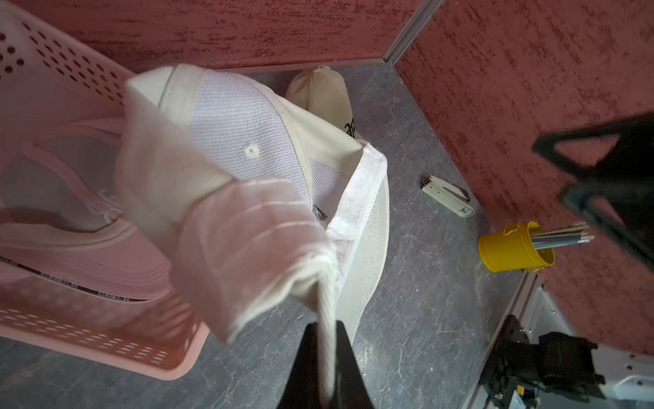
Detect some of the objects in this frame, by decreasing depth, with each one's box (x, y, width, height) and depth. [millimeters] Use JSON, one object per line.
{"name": "white stapler", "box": [422, 176, 52, 41], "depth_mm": 586}
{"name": "yellow bucket", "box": [478, 222, 77, 51], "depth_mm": 533}
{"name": "beige cap", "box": [285, 65, 70, 73], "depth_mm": 386}

